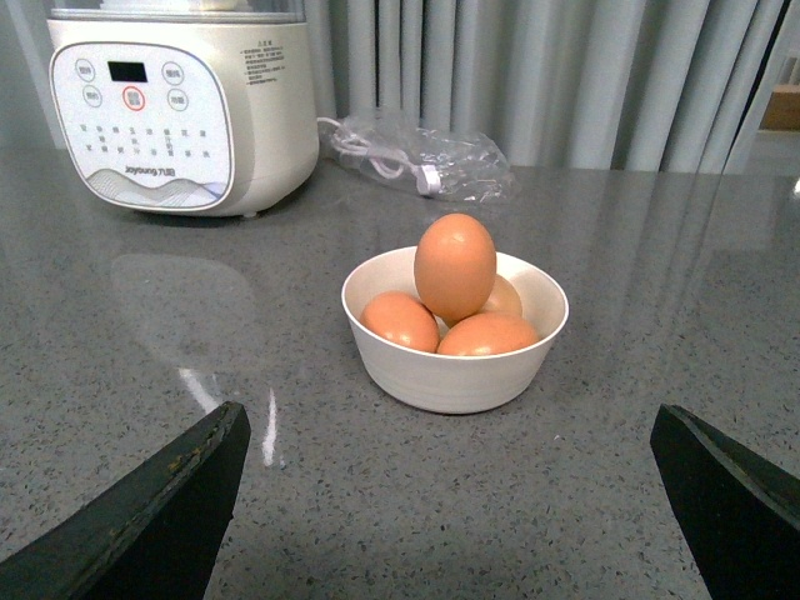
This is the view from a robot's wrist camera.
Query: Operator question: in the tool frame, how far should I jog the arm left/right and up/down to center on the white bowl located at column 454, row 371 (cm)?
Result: right 2 centimeters, down 7 centimeters
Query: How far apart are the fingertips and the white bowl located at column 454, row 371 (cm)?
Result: 12 centimeters
